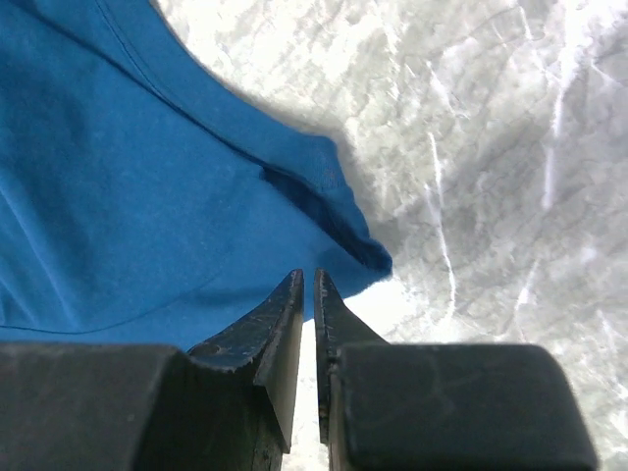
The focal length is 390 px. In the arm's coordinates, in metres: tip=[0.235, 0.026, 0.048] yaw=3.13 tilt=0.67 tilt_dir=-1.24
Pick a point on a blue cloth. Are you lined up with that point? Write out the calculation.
Blue cloth: at (160, 203)
Where the gripper would land if lowered straight down: (331, 254)
Error right in the picture ≈ -0.088 m
Error up in the picture ≈ 0.021 m
Picture right, in the arm's axes = (cos(yaw), sin(yaw)) = (cos(3.13), sin(3.13)) = (-1.000, 0.012)
Picture up, in the arm's axes = (-sin(yaw), cos(yaw)) = (-0.012, -1.000)
Move = error right × picture right + error up × picture up = -0.088 × (-1.000, 0.012) + 0.021 × (-0.012, -1.000) = (0.088, -0.022) m
Goal = tip + move = (0.235, 0.026) + (0.088, -0.022) = (0.323, 0.004) m
Length of the move = √(0.088² + (-0.022)²) = 0.091 m
Lined up (within 0.02 m)? 0.091 ≥ 0.02, so no
